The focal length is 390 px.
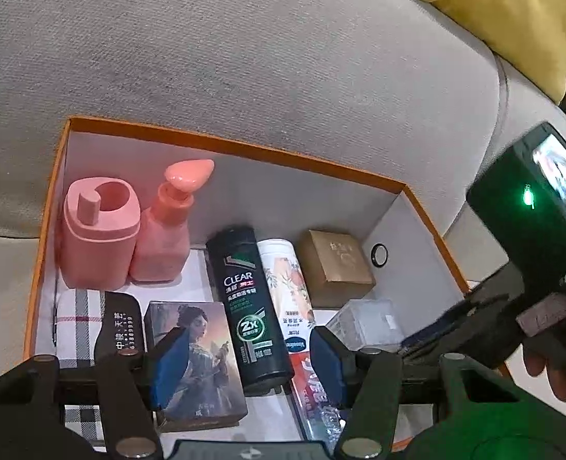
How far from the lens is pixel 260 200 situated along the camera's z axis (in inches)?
11.96

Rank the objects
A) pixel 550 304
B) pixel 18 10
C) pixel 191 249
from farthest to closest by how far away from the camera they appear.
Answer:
pixel 191 249 → pixel 18 10 → pixel 550 304

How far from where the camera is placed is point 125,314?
23.0cm

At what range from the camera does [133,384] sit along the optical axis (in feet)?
0.263

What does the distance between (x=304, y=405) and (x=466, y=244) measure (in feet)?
1.122

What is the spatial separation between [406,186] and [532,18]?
0.279 m

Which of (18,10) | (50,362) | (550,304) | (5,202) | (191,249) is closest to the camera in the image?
(50,362)

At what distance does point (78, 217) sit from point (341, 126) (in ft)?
0.722

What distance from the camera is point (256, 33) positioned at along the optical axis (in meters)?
0.259

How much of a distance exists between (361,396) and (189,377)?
0.542 feet

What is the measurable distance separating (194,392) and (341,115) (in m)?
0.241

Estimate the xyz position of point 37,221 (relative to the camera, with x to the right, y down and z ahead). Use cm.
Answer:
(-19.1, -0.8, 25.9)

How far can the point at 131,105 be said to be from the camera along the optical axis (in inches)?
9.75

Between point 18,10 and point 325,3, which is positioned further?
point 325,3

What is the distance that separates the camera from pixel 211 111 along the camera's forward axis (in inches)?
10.73

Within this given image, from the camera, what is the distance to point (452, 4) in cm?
31.8

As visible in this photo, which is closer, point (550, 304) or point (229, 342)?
point (550, 304)

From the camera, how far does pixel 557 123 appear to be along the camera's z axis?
1.533ft

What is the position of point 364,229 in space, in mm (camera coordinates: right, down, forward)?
(79, -1, 367)

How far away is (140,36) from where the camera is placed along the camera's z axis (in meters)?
0.228

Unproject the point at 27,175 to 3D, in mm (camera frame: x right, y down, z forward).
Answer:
(-188, -42, 240)

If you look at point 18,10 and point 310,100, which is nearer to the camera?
point 18,10

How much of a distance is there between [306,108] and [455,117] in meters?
0.176
